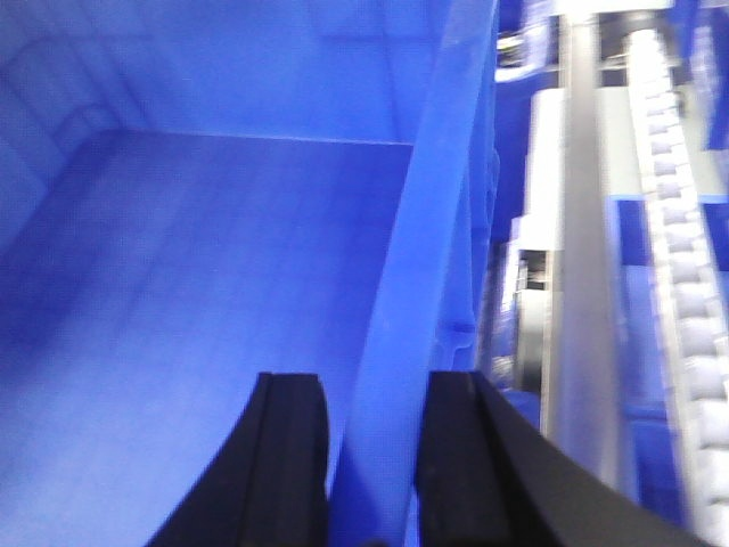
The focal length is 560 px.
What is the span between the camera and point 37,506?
0.267 m

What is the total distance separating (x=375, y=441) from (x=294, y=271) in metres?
0.225

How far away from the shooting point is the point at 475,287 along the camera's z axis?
1.059ft

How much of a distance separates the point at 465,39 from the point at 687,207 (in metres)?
0.394

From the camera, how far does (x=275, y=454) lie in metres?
0.088

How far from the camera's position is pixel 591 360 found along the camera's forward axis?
36.7 cm

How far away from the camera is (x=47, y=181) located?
392 millimetres

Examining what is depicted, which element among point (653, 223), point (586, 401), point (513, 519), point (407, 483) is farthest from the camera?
point (653, 223)

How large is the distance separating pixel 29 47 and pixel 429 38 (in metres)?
0.265

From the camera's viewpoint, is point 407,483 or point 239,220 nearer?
point 407,483

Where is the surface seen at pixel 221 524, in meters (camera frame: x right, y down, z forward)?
(-0.018, 0.034, 0.071)

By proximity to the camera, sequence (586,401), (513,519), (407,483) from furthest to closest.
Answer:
(586,401) > (407,483) > (513,519)

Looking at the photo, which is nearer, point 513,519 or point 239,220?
point 513,519

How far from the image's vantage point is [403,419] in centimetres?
10.8

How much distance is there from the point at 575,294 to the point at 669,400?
92 mm

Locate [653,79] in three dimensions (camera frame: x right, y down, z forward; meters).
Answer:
(0.341, -0.205, 0.659)

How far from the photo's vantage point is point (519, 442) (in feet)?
0.283

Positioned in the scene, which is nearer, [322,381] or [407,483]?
[407,483]

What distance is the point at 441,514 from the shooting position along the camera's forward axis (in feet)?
0.260

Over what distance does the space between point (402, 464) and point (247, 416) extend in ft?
0.104

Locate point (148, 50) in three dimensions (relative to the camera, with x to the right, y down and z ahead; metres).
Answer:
(-0.131, -0.126, 0.348)

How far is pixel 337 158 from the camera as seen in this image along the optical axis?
14.40 inches

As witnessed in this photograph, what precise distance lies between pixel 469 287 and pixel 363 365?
149 millimetres
